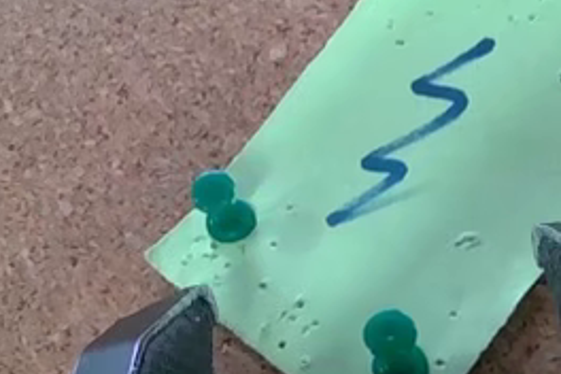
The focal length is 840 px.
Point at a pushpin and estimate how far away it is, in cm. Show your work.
Location: (232, 222)
Opposite edges: (205, 173), (240, 239)
Size in pixels = √((240 − 205)² + (239 − 173)²) = 75 px
Physical size ≈ 1.2 cm
Depth = focal length × physical size / size in pixels = 840 × 1.2 / 75 = 13.4 cm
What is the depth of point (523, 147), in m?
0.134
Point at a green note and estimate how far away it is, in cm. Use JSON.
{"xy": [545, 66], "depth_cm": 13.8}
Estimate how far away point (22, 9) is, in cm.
16.6
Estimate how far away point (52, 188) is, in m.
0.146
